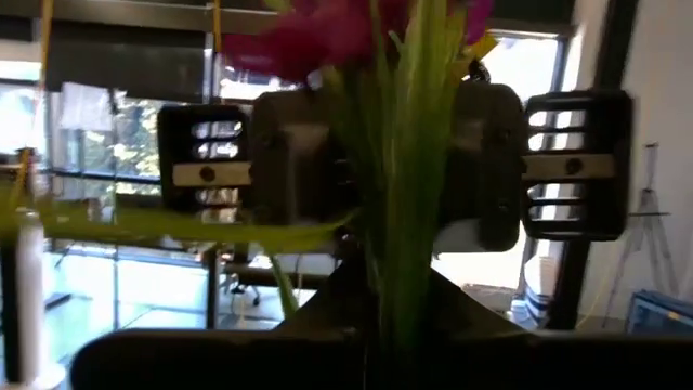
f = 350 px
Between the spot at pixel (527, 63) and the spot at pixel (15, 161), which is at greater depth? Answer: the spot at pixel (527, 63)
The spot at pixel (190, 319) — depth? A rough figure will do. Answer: 2.7 meters
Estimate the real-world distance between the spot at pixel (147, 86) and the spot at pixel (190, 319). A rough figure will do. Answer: 1.9 meters
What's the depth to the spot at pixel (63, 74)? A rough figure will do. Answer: 2.7 meters
